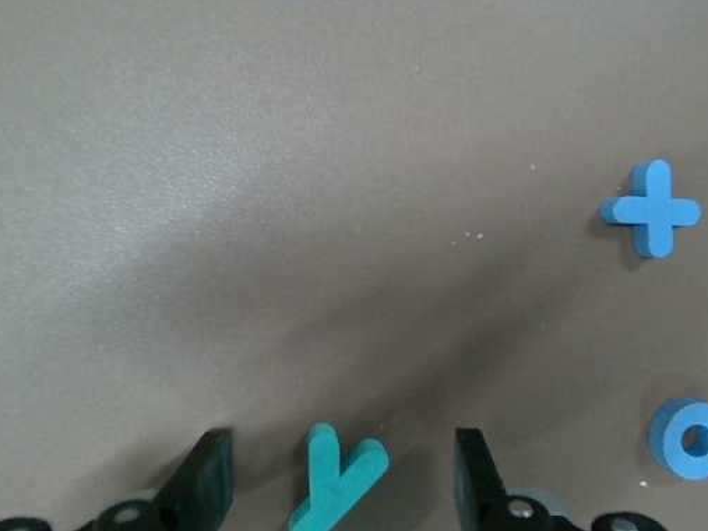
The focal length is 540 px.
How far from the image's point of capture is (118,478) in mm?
152

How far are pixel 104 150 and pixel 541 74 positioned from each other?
0.429 ft

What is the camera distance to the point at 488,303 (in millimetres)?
166

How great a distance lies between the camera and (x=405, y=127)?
160 mm

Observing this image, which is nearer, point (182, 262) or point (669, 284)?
point (182, 262)

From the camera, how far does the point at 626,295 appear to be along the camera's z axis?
172 mm

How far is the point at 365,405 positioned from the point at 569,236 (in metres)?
0.083

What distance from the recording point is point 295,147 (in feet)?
0.510

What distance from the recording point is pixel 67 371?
149 mm

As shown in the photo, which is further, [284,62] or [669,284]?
[669,284]

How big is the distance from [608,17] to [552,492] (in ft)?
0.503

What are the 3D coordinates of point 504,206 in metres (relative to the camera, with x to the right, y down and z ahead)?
(0.047, -0.018, 0.165)

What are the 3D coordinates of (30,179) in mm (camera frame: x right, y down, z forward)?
(-86, -23, 146)

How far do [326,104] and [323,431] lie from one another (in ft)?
0.308

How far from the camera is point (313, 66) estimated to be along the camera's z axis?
15.5cm

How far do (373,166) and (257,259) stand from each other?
0.141 ft

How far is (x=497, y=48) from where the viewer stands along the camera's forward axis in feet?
0.534

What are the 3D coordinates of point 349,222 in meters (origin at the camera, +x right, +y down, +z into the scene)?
(-0.001, -0.013, 0.159)

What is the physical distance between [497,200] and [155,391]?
11.4 cm

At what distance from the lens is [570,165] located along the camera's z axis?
16.8cm
